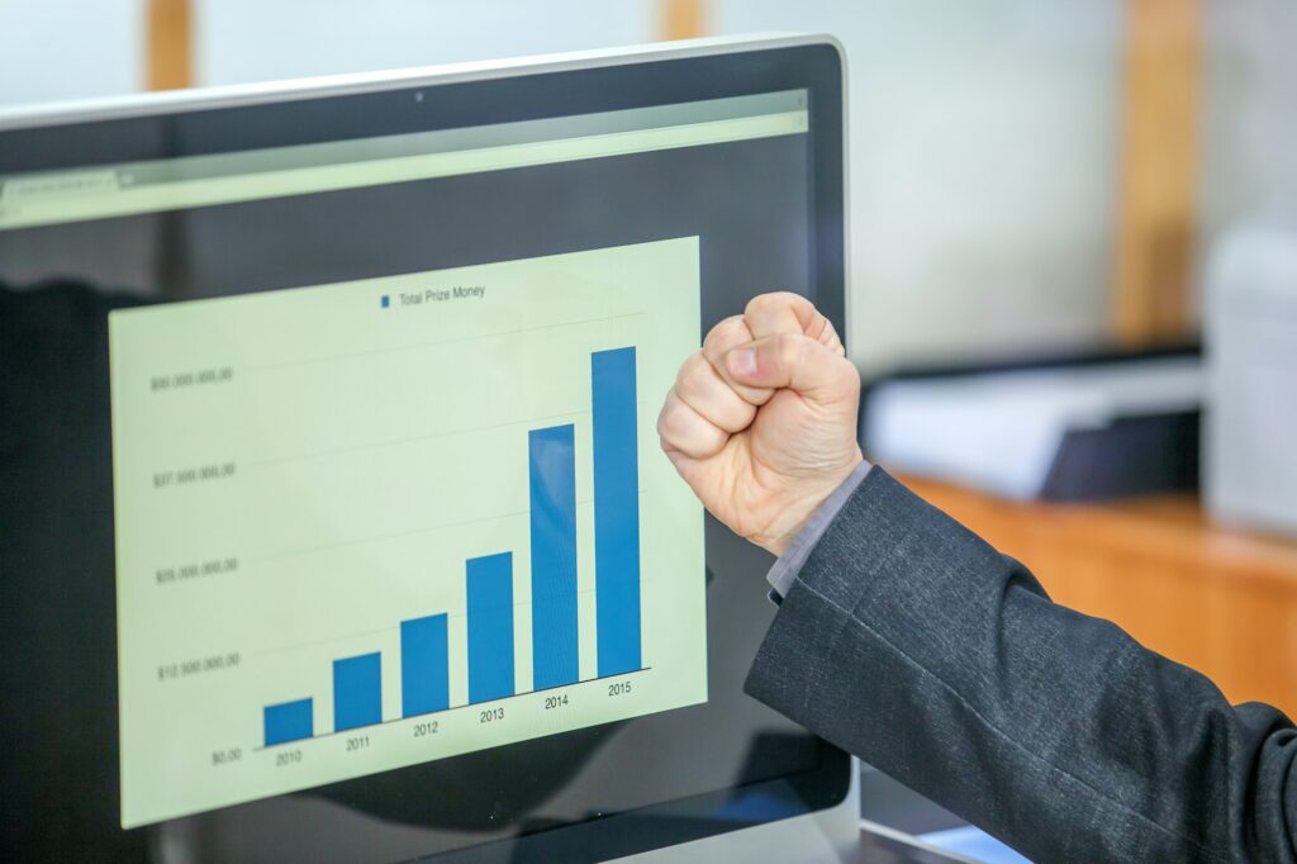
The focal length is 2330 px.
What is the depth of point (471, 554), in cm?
96.6
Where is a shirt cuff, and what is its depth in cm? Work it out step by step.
Location: (811, 535)
Edge pixels: (770, 598), (864, 463)
Apparent size = √((864 - 770)² + (598 - 463)²) = 165 px
Actual size ≈ 7.2 cm
Distance from the camera = focal length × actual size / apparent size = 2330 × 7.2 / 165 = 101.7 cm
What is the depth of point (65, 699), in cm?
90.9
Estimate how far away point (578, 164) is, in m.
0.98
